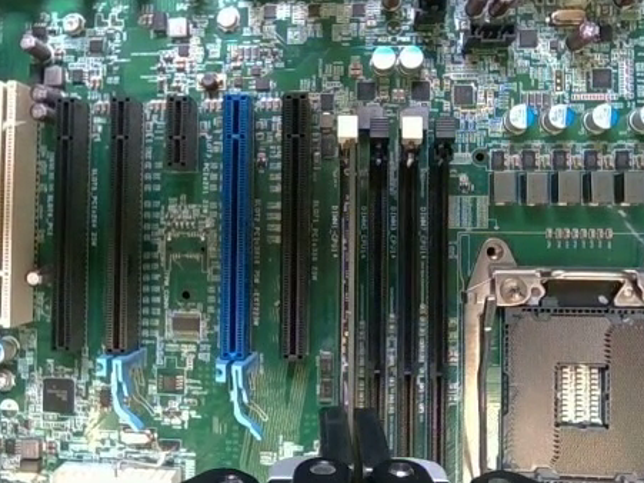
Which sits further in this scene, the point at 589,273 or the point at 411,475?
the point at 589,273

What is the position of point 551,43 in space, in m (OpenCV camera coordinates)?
(0.079, -0.068, 0.191)

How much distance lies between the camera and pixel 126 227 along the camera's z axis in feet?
0.650

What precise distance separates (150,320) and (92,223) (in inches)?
1.63

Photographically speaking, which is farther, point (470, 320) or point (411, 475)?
point (470, 320)

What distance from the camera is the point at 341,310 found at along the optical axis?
19.5 centimetres

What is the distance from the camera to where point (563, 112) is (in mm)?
184

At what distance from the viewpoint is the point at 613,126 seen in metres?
0.190

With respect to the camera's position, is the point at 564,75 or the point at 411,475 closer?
the point at 411,475

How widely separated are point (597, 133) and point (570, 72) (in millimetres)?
23

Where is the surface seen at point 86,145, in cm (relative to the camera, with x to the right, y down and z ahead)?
(-8.6, -3.5, 20.0)

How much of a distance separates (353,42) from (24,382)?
172mm

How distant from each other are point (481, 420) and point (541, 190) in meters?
0.080

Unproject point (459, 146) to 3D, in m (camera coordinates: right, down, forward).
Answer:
(0.047, -0.033, 0.194)

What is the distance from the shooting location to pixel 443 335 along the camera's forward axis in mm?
194

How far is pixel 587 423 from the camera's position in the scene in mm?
192

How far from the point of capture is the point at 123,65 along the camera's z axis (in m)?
0.201

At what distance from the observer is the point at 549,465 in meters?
0.192

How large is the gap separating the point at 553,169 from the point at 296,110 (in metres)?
0.090

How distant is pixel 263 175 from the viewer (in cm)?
19.9

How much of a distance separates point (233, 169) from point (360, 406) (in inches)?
3.62
